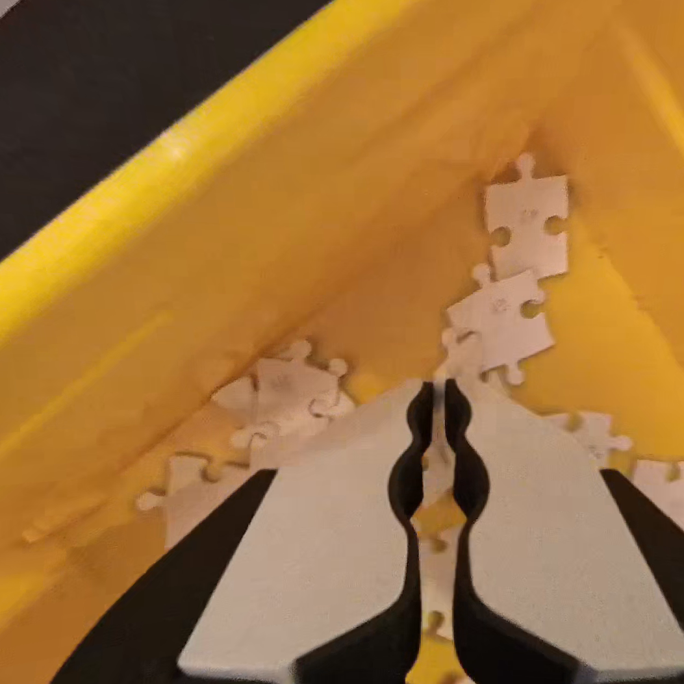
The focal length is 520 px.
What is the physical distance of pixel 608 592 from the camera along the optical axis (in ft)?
0.20

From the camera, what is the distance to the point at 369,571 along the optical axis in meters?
0.07

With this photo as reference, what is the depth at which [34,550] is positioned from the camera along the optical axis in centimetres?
15.2

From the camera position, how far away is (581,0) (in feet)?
0.30

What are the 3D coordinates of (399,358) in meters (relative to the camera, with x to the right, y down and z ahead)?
(0.019, 0.006, 0.160)

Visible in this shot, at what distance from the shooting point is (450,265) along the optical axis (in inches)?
6.29

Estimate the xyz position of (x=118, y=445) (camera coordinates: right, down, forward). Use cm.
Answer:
(-4.8, 2.5, 12.7)

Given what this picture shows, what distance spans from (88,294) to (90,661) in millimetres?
44

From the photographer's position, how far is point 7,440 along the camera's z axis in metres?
0.08

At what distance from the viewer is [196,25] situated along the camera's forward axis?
165 mm

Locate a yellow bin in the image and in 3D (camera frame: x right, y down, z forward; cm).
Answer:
[290,152], at (-0.5, -2.1, 6.9)

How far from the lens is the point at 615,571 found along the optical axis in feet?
0.21
